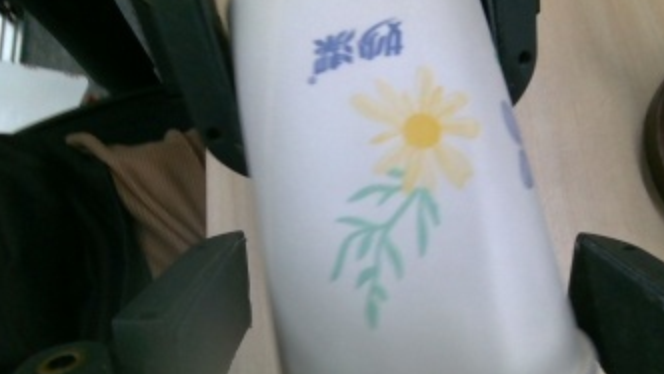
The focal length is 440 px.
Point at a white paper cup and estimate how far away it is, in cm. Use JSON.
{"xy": [437, 355], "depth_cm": 6.8}
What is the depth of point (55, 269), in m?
0.243
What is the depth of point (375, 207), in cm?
6.8
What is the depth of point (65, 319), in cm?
23.8
